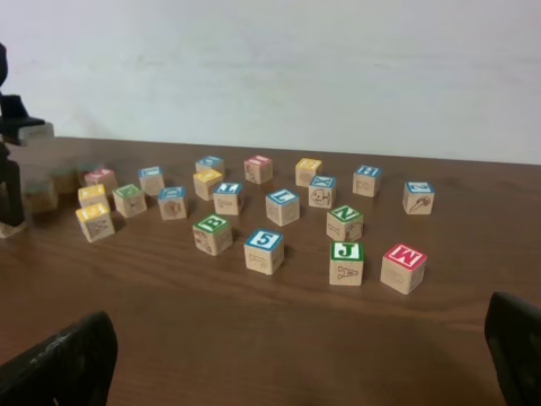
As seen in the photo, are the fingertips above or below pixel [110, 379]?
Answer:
above
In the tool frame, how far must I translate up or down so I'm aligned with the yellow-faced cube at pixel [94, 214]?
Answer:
down by 4.5 in
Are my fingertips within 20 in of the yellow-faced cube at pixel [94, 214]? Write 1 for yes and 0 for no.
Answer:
1
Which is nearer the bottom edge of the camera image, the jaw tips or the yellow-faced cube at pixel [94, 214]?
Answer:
the jaw tips
